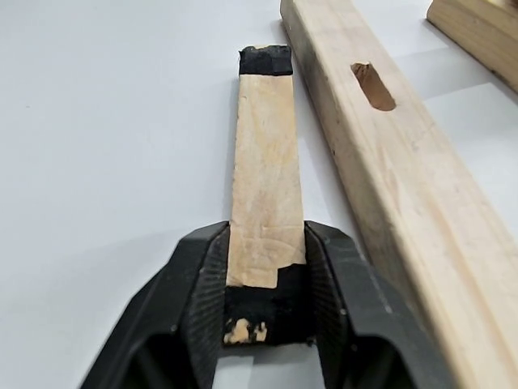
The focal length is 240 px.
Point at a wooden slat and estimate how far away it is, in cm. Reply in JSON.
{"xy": [435, 238], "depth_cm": 8.4}
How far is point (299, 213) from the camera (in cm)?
9.7
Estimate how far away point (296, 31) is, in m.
0.17
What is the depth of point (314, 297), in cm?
7.9
